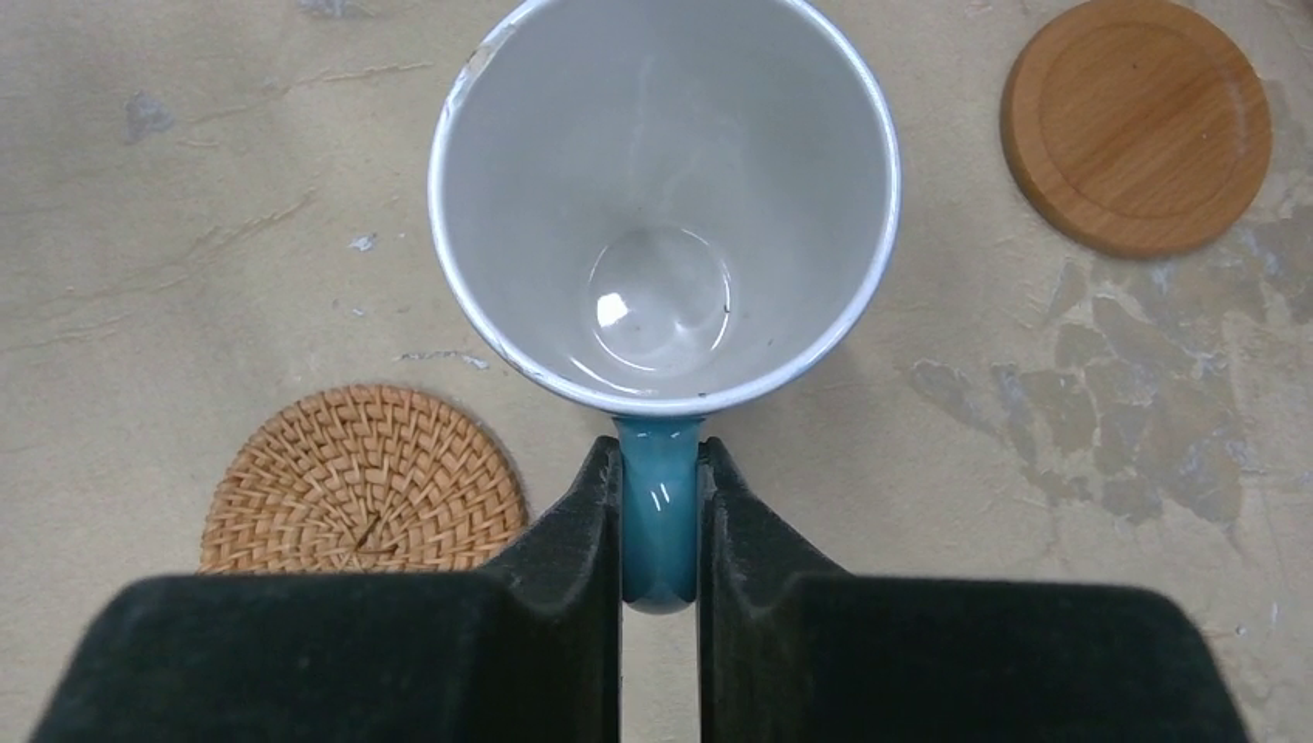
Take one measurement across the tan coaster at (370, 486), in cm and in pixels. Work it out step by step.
True size ≈ 8.9 cm
Edge pixels: (224, 480), (515, 476)
Apparent size = √((515 − 224)² + (480 − 476)²) = 291 px
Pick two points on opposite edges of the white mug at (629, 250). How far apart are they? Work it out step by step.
True size ≈ 7.5 cm
Edge pixels: (435, 136), (816, 361)
Apparent size = √((816 − 435)² + (361 − 136)²) = 442 px
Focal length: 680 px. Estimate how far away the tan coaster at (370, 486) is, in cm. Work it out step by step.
Depth = focal length × true size / apparent size = 680 × 8.9 / 291 = 20.8 cm
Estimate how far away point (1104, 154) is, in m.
0.221
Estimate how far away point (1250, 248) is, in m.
0.224
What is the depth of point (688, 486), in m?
0.125
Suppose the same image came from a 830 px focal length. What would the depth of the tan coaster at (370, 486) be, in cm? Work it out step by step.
Depth = focal length × true size / apparent size = 830 × 8.9 / 291 = 25.4 cm
